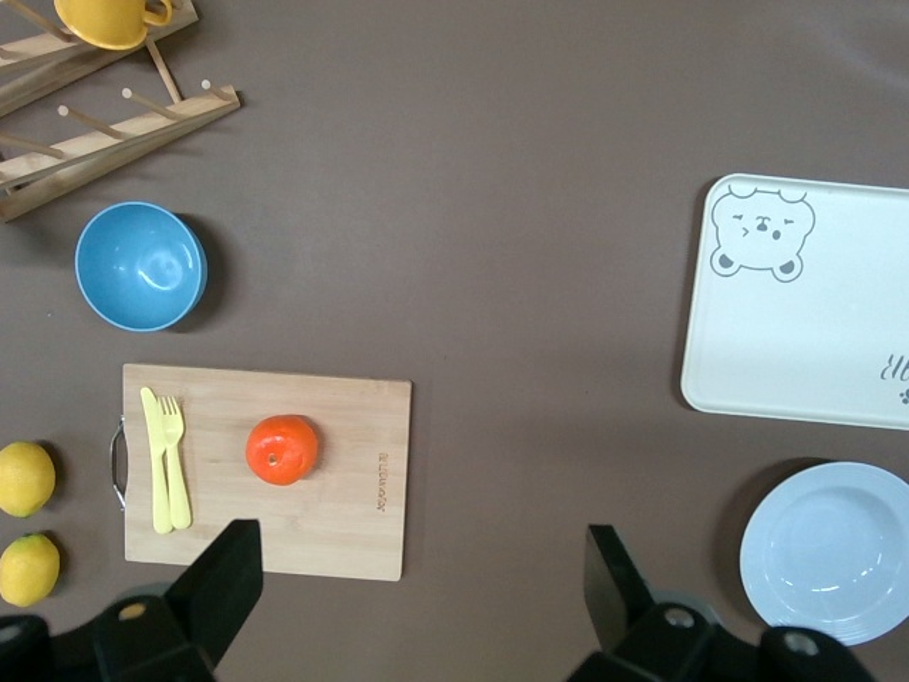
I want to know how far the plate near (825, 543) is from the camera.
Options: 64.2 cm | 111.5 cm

64.2 cm

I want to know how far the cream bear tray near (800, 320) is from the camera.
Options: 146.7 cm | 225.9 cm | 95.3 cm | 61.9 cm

61.9 cm

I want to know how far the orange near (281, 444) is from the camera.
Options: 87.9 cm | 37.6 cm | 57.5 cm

57.5 cm

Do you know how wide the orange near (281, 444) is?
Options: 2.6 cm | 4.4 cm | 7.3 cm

7.3 cm

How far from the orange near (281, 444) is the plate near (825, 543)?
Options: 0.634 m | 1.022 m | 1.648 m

0.634 m

